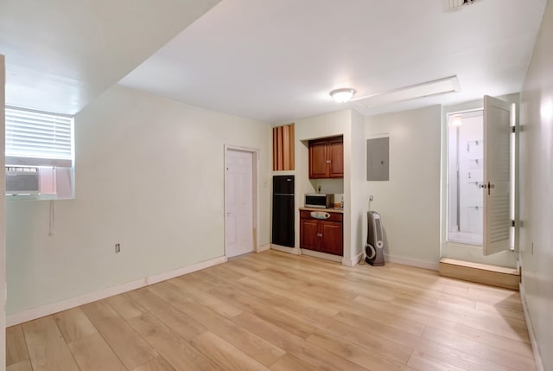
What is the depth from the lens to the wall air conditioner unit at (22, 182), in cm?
265.3
